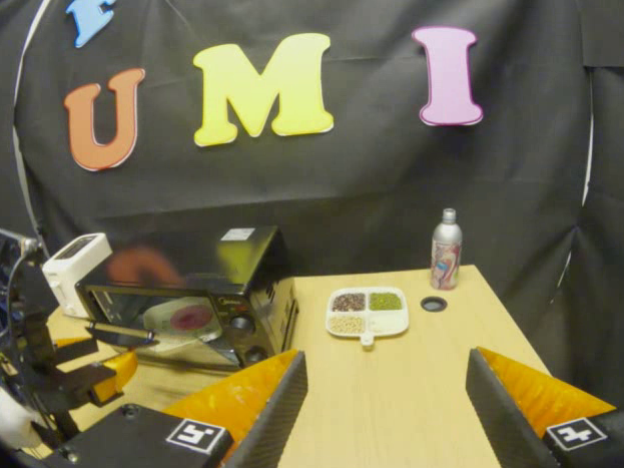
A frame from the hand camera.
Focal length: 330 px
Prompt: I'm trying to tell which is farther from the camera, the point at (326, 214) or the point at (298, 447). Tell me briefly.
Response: The point at (326, 214) is more distant.

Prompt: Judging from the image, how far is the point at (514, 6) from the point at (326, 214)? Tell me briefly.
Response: Just about 815 mm.

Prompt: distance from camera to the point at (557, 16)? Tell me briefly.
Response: Approximately 484 mm.

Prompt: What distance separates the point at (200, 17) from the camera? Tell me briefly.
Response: About 627 mm from the camera.

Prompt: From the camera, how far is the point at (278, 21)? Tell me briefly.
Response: The camera is 623 mm from the point at (278, 21).

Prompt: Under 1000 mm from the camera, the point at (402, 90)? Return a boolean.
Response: True

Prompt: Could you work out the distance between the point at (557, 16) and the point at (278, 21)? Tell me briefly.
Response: Close to 762 mm.

